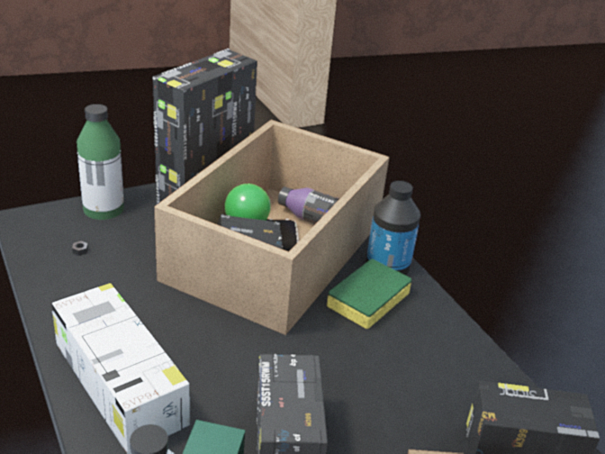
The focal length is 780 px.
Q1. What's the depth to the spot at pixel (125, 415) (mm)? Roughly is fine. Spell it out.
A1. seven hundred ninety-three millimetres

Q2. So how far away from us is the spot at pixel (320, 267) in this picture (mm)? Roughly is fine. Spell it out.
A2. one thousand thirty-eight millimetres

Q3. Is the spot at pixel (396, 286) or is the spot at pixel (318, 414) the farther one from the camera?
A3. the spot at pixel (396, 286)

Q4. I'd like the distance from the camera to the bottle at pixel (394, 229). Give it in mm. Roughly is fine. Spell it out.
A4. one thousand sixty-four millimetres

Q5. What's the camera's distance to the box at pixel (201, 115) (mm)? Roughly is fine. Spell it out.
A5. one thousand one hundred twelve millimetres

Q6. Guess how far the spot at pixel (368, 180) is from the lens. Give it in mm. Roughly is fine. Spell it out.
A6. one thousand one hundred three millimetres

